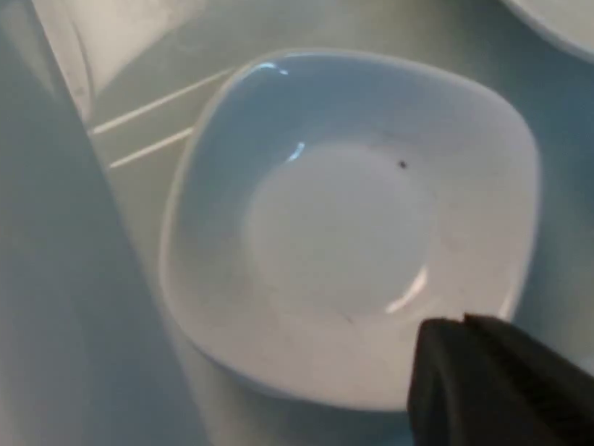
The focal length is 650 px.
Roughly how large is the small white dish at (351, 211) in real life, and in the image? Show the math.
True span ≈ 12.9 cm
Opposite edges: (171, 191), (526, 268)
Span in the image = √((526 − 171)² + (268 − 191)²) = 363 px
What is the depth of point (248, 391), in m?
0.273
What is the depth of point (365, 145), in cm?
26.5
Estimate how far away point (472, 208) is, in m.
0.241
